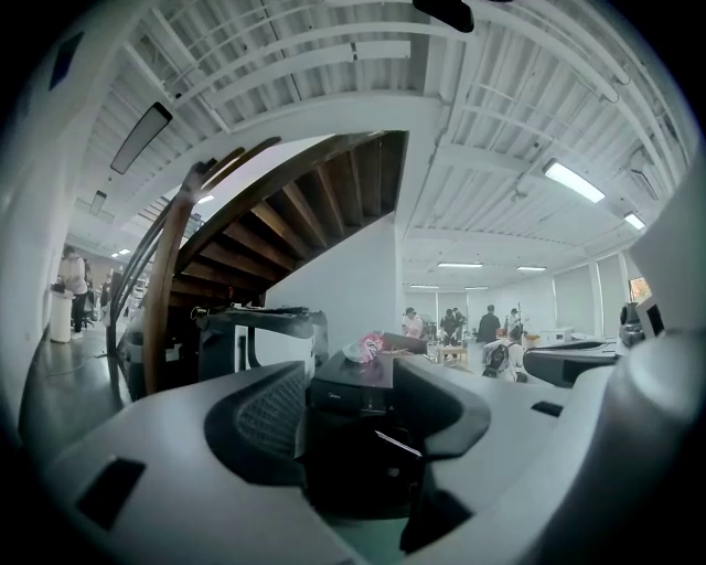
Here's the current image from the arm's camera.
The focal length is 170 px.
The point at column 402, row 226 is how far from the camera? About 263.0 cm from the camera.
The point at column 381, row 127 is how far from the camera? About 105.4 cm from the camera.
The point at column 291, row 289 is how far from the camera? About 239.6 cm from the camera.
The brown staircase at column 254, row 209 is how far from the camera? About 116.7 cm from the camera.
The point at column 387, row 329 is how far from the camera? About 220.3 cm from the camera.
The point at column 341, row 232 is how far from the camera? About 225.8 cm from the camera.
